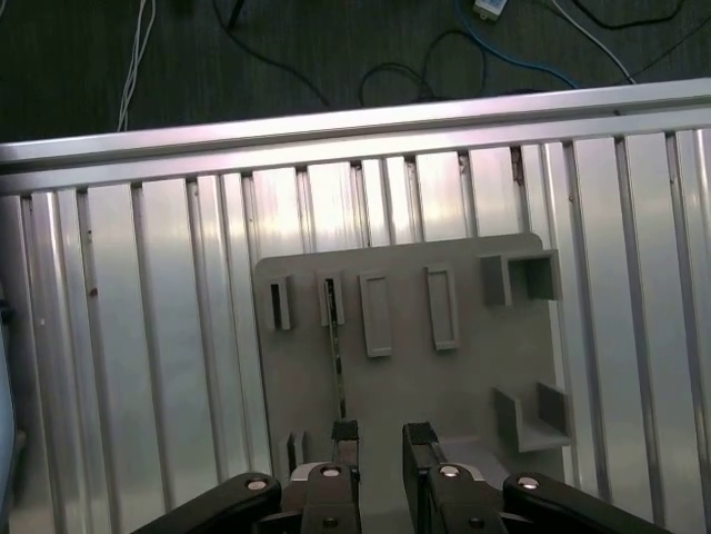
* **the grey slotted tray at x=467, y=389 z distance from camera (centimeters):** 31.4
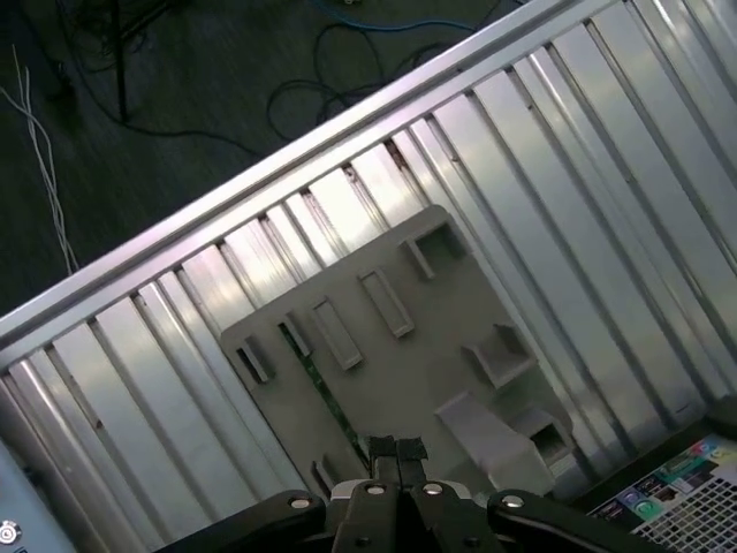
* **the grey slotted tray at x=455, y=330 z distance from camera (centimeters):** 36.5
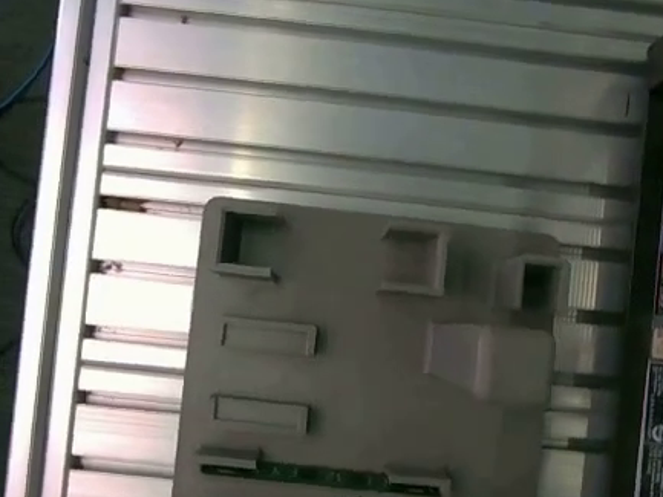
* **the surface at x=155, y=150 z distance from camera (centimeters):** 37.6
